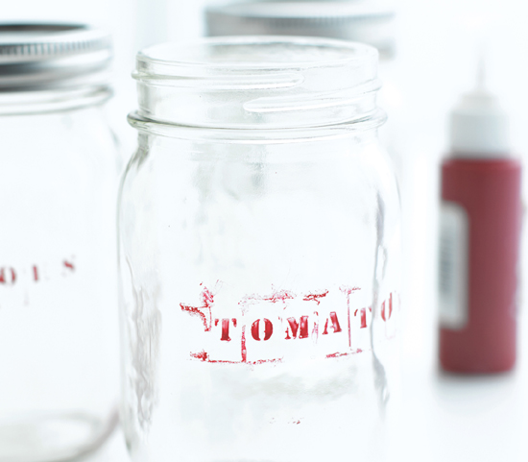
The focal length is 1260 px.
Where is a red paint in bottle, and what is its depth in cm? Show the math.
Location: (480, 241)
Edge pixels: (478, 372), (482, 89)
Apparent size = √((482 − 478)² + (372 − 89)²) = 283 px
Real size ≈ 11.1 cm
Depth = focal length × real size / apparent size = 1260 × 11.1 / 283 = 49.4 cm
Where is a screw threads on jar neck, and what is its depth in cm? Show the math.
Location: (258, 83)
Edge pixels: (137, 85), (377, 81)
Apparent size = √((377 − 137)² + (85 − 81)²) = 240 px
Real size ≈ 6.8 cm
Depth = focal length × real size / apparent size = 1260 × 6.8 / 240 = 35.7 cm
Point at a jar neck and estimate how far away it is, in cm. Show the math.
Location: (258, 134)
Edge pixels: (139, 133), (375, 131)
Apparent size = √((375 − 139)² + (133 − 131)²) = 236 px
Real size ≈ 6.7 cm
Depth = focal length × real size / apparent size = 1260 × 6.7 / 236 = 35.8 cm
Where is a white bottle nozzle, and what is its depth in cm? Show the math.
Location: (479, 122)
Edge pixels: (480, 157), (481, 54)
Apparent size = √((481 − 480)² + (157 − 54)²) = 103 px
Real size ≈ 4.0 cm
Depth = focal length × real size / apparent size = 1260 × 4.0 / 103 = 48.9 cm
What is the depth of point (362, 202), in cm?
37.1
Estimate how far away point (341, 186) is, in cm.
36.7
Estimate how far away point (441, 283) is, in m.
0.506
